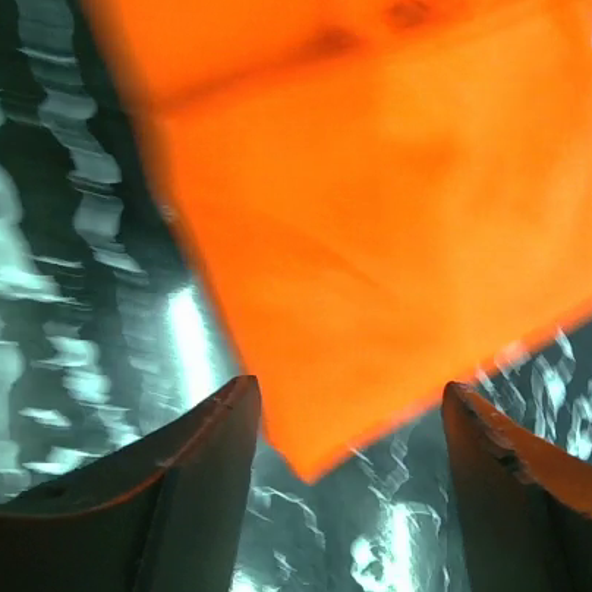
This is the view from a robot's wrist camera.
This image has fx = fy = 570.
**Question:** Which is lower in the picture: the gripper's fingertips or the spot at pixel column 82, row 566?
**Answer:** the spot at pixel column 82, row 566

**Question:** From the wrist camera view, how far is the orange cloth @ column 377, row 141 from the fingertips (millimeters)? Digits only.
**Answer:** 130

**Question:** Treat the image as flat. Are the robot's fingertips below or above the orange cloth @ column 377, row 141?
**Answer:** below

